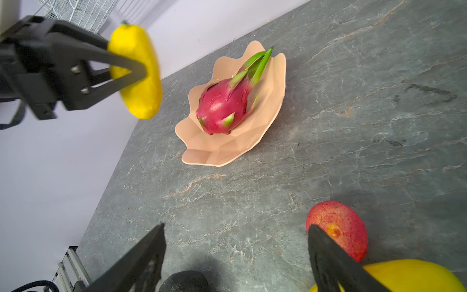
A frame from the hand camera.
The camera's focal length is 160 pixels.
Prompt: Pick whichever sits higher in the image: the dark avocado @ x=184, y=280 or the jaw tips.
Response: The jaw tips

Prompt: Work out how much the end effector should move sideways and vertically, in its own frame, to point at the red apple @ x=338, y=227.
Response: 9.5 cm right, 4.7 cm down

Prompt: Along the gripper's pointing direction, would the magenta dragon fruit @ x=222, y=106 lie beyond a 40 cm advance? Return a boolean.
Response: False

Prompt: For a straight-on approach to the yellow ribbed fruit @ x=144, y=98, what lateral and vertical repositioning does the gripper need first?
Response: 12.3 cm left, 3.5 cm up

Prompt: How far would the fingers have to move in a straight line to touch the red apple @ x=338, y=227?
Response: Roughly 11.3 cm

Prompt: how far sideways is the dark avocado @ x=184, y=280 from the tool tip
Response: 6.8 cm left

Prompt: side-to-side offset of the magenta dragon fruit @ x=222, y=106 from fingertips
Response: 2.1 cm left

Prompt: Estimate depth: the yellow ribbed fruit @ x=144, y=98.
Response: Roughly 22.3 cm

